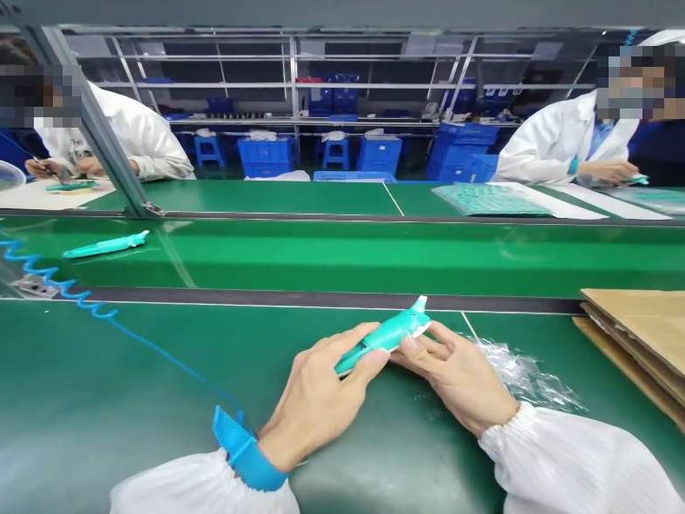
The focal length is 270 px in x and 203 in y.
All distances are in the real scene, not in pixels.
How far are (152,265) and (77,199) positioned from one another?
32.8 cm

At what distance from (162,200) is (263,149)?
2.08 metres

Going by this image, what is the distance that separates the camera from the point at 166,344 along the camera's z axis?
1.206ft

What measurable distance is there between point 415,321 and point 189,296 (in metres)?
0.34

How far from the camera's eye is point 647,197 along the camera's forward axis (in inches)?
36.27

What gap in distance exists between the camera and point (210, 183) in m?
1.05

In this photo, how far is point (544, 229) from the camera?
1.32 m

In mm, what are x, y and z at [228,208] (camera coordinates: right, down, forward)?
(-497, -281, 1119)

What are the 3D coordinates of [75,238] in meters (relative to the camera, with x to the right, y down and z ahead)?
(-0.962, -0.089, 0.884)

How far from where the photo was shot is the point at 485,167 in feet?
6.17

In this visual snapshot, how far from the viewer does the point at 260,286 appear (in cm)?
159.8

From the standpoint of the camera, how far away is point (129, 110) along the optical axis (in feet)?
2.49

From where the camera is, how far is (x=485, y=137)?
2.59 metres

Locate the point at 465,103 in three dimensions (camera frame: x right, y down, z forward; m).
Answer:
(1.623, -2.691, 3.633)

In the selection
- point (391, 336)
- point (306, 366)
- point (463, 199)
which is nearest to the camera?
point (306, 366)

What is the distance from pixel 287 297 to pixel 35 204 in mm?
880

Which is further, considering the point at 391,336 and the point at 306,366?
the point at 391,336

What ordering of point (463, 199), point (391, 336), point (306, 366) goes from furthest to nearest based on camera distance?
1. point (463, 199)
2. point (391, 336)
3. point (306, 366)

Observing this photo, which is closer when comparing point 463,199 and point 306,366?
point 306,366

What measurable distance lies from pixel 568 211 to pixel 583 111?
0.57 m

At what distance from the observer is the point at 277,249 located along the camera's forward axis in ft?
4.61

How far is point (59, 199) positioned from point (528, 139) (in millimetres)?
1546
